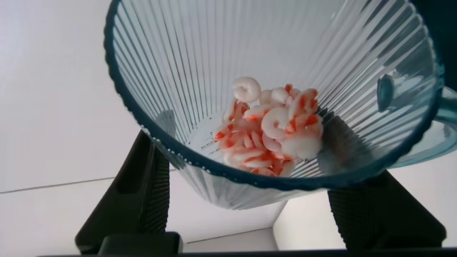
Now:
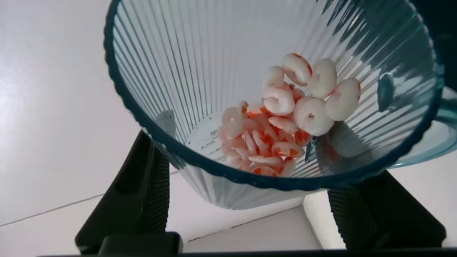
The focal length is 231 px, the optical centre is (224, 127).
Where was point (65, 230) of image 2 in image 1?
[15, 219]
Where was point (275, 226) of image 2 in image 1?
[242, 245]
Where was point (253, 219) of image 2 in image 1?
[221, 235]
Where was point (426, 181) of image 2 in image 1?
hidden
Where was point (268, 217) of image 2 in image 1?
[235, 235]
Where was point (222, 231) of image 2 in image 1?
[186, 244]
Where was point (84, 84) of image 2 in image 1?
[98, 55]
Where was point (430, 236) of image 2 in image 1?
on the gripper
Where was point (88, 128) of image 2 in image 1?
[85, 104]
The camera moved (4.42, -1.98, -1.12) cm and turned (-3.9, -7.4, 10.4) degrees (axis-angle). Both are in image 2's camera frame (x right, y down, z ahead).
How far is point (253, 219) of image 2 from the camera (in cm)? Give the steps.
Match in image 1: (221, 235)
Lens distortion: small
With the camera's turn undone = (221, 235) rotated by (3.9, 7.4, -10.4) degrees = (268, 214)
Parallax in x = 268 - 253 = 15 px
Pixels from centre = 268 - 224 = 44 px
Depth = (focal length · move right - pixels from centre · move ahead) / parallax = (231 · 4.42 - 44 · (-1.12)) / 15 = (1021.02 - (-49.28)) / 15 = 1070.3 / 15 = 71.4 cm
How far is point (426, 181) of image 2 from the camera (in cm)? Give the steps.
Match in image 1: hidden, so can't triangulate
Depth ≈ 23.4 cm
